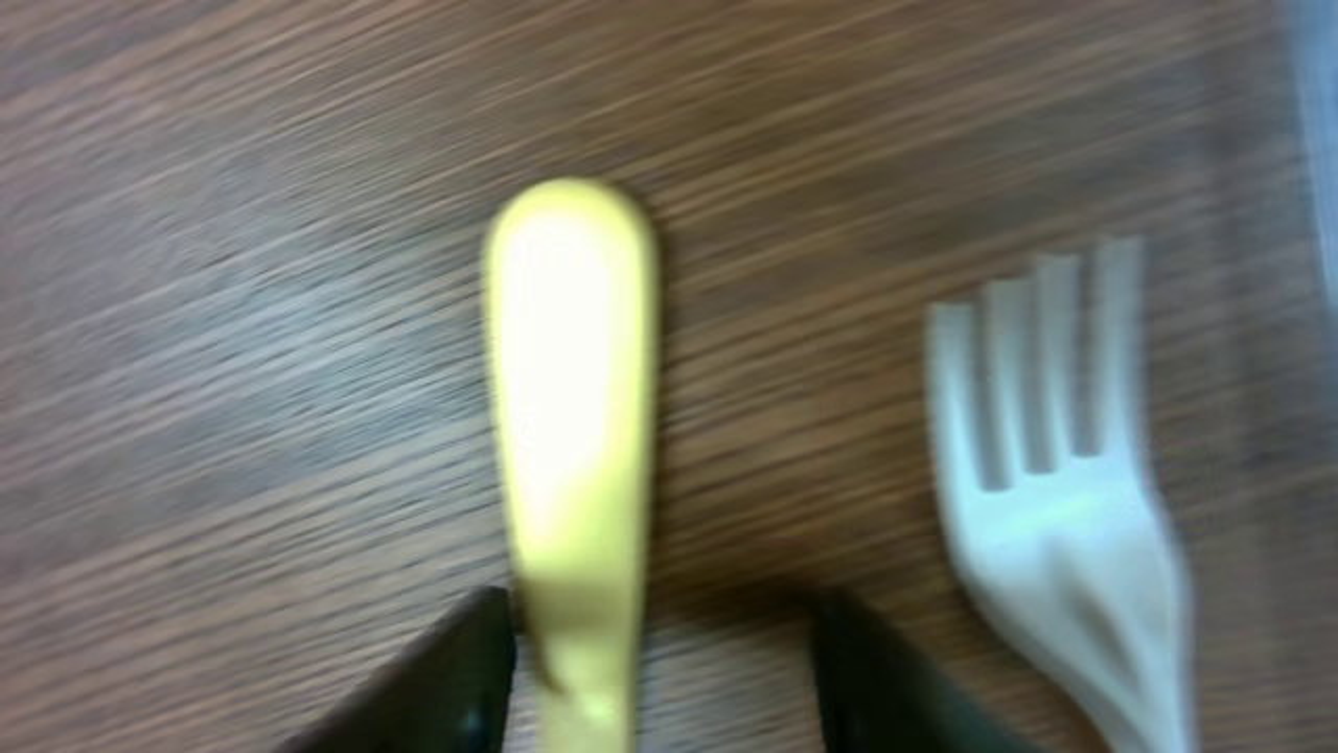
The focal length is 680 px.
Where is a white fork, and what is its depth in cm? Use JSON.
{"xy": [1060, 540], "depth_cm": 9.5}
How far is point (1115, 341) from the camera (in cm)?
9.2
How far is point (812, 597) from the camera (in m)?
0.099
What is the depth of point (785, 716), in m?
0.101
